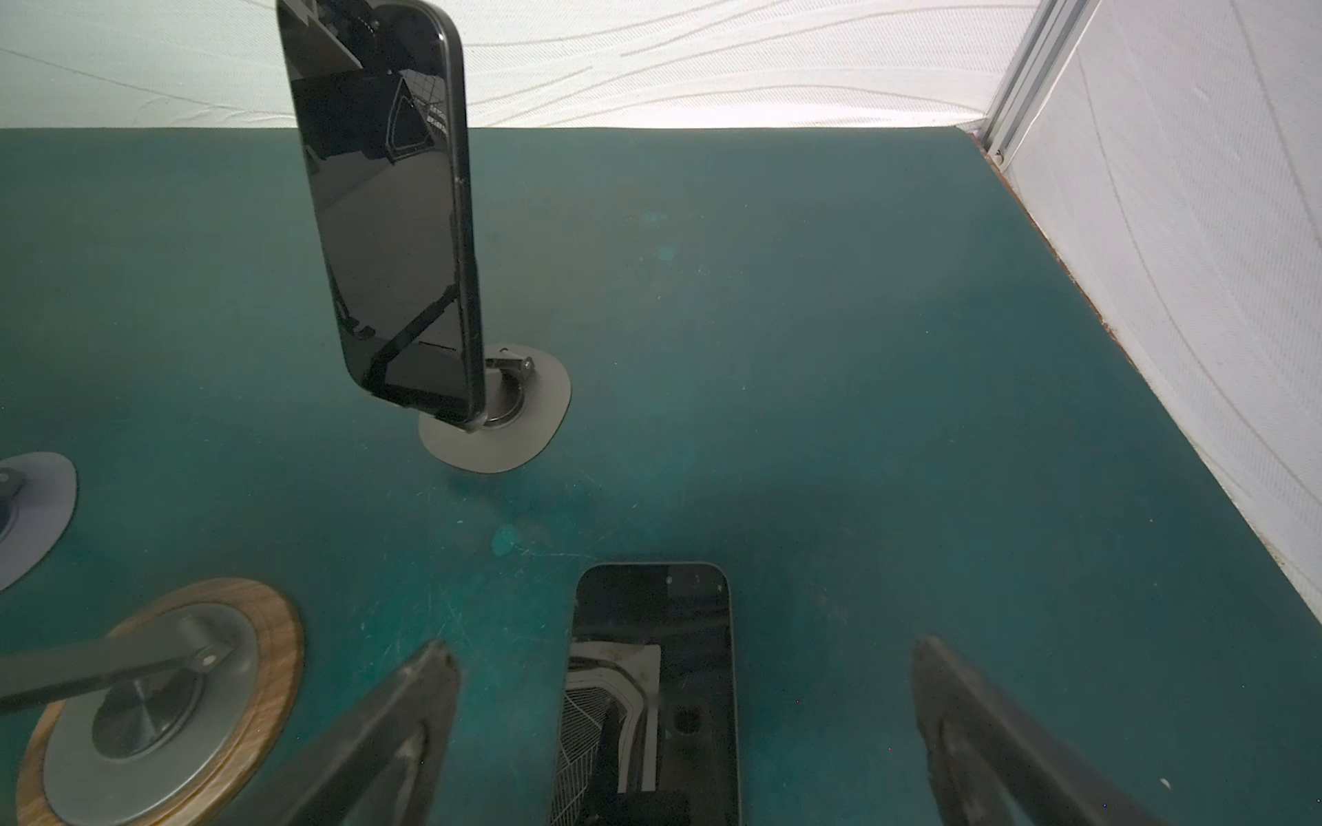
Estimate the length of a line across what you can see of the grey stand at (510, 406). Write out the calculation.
Physical size ≈ 8.4 cm
Endpoints: (447, 463), (560, 363)
Size in pixels = √((560 − 447)² + (463 − 363)²) = 151 px
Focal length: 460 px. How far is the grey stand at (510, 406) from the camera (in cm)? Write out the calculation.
Depth = focal length × physical size / size in pixels = 460 × 8.4 / 151 = 25.6 cm
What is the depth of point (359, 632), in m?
0.209
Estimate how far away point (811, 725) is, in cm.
19.2
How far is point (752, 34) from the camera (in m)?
0.414
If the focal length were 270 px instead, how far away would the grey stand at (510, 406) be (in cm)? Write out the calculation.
Depth = focal length × physical size / size in pixels = 270 × 8.4 / 151 = 15.0 cm
